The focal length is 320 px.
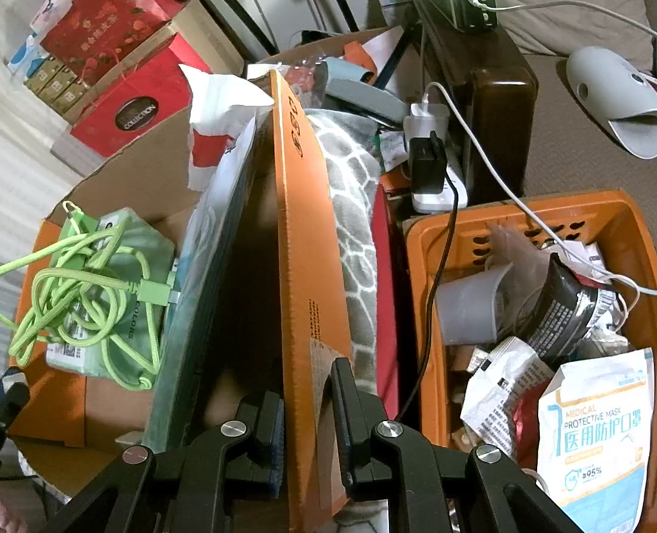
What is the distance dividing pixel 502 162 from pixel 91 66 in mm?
818

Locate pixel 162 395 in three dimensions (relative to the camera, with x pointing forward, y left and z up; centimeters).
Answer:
(10.3, 6.2, -4.8)

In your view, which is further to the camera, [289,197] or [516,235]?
[516,235]

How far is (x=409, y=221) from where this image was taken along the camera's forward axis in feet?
0.94

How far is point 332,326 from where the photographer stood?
142 millimetres

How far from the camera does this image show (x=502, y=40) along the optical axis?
281mm

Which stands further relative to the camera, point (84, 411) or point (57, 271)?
point (84, 411)

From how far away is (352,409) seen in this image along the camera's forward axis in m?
0.09

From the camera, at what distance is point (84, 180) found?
0.23m

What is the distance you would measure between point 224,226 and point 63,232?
17.6 cm

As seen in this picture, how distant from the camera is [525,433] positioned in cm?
17.6

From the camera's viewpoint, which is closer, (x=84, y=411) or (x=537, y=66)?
(x=84, y=411)

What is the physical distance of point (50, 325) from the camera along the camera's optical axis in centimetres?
13.8

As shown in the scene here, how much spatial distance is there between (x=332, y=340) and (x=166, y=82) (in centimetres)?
62.2

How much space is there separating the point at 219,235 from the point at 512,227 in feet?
0.78

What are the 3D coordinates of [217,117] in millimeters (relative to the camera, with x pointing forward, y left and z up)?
(175, 66, 92)

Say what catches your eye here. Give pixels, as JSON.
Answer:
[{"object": "orange plastic basket", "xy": [654, 271]}, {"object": "mask pack", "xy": [596, 445]}, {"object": "cable", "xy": [75, 298]}]

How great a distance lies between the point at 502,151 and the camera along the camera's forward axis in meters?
0.32
